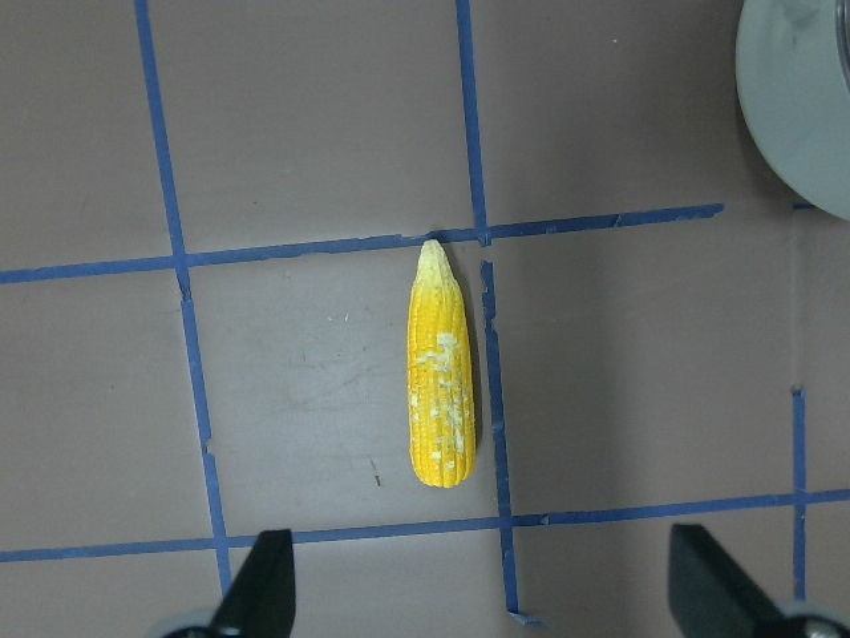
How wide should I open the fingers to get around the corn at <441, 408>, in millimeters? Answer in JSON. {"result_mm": 45}
